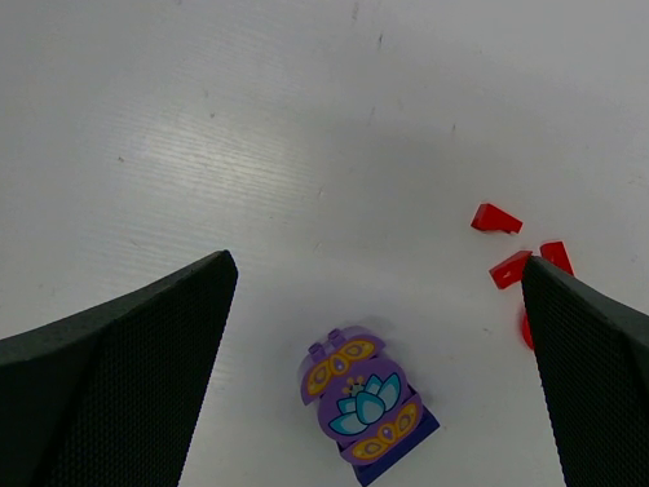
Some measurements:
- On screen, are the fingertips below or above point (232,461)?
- In the image, the fingertips are above point (232,461).
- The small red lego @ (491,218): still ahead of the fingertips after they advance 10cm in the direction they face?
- Yes.
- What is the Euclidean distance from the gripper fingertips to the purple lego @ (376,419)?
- The distance separating the purple lego @ (376,419) from the fingertips is 218mm.
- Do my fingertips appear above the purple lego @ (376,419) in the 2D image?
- Yes.
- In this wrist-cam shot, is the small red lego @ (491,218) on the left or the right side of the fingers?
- To grasp the small red lego @ (491,218), the jaws have to slide right.
